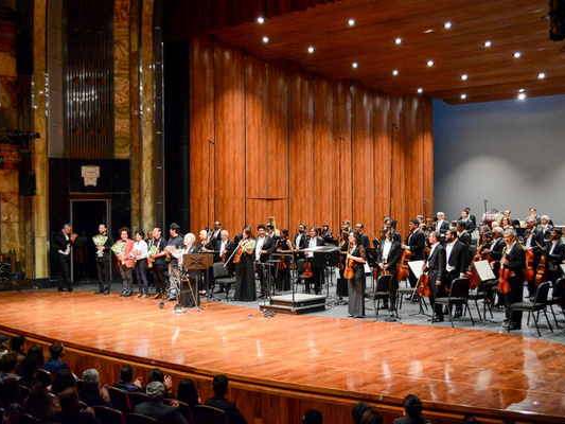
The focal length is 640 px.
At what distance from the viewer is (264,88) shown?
1581cm

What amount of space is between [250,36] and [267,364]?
9378mm

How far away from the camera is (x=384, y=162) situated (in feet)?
65.6

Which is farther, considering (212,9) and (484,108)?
(484,108)

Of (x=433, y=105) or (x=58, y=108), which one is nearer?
(x=58, y=108)

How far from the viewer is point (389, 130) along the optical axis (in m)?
20.2

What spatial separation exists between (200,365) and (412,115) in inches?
634

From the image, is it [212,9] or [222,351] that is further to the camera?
[212,9]

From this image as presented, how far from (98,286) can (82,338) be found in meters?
5.64

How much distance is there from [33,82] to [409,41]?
26.8ft

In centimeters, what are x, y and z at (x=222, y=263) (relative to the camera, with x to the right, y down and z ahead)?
(-108, 92, 1136)

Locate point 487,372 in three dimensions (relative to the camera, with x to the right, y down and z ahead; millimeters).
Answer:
(1970, 1546, 6152)

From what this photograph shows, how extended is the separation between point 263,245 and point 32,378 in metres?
6.51

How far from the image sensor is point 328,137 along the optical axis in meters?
17.9

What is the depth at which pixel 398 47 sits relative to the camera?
1489cm

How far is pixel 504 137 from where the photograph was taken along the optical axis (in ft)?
70.8

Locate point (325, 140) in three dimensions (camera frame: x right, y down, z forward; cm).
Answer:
(122, -200, 1785)

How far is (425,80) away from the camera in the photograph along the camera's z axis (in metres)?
18.4

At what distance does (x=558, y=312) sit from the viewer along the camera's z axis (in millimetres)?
9641

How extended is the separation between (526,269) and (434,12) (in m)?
5.87

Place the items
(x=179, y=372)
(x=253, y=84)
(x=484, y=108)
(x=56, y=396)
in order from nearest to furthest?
(x=56, y=396) → (x=179, y=372) → (x=253, y=84) → (x=484, y=108)

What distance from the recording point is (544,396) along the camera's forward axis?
534cm

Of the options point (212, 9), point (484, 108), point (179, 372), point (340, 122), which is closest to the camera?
point (179, 372)
